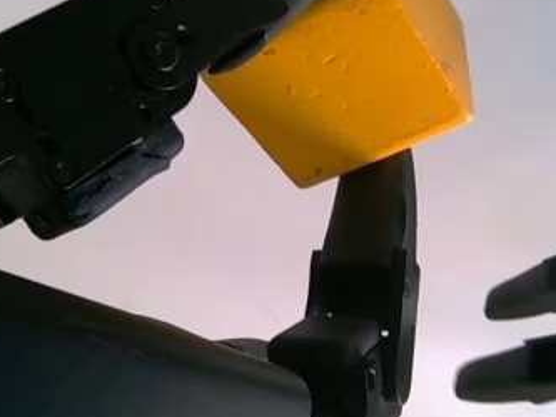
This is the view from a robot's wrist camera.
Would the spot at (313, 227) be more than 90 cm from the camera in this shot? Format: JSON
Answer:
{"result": false}
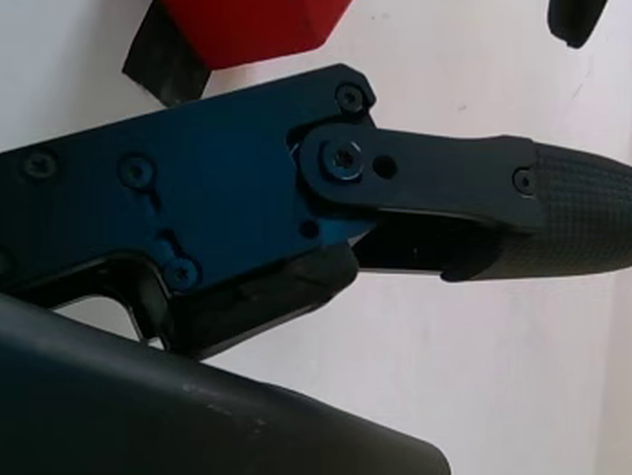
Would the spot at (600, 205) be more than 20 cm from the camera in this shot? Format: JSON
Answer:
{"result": false}
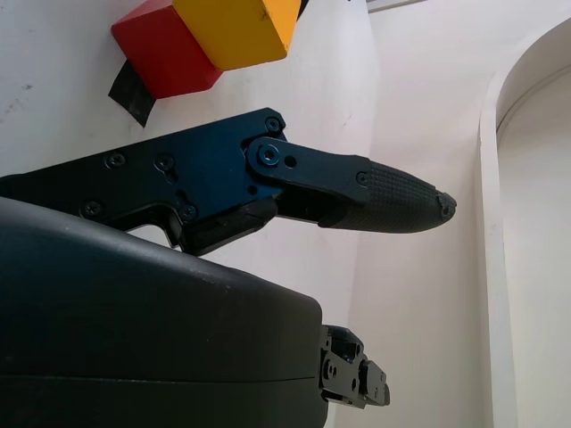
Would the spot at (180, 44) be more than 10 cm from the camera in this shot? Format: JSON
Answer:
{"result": true}
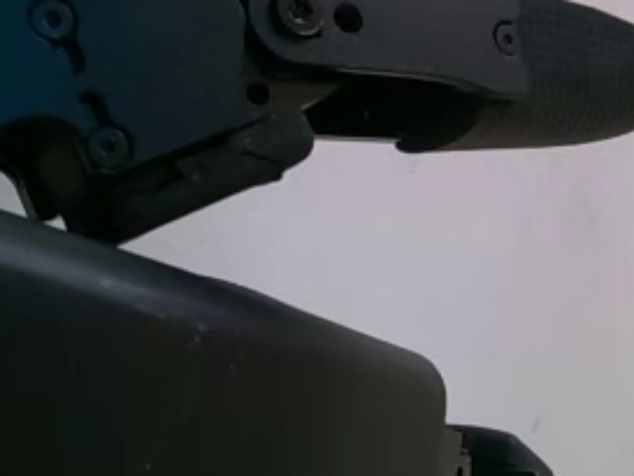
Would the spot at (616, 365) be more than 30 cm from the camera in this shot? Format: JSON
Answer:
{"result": true}
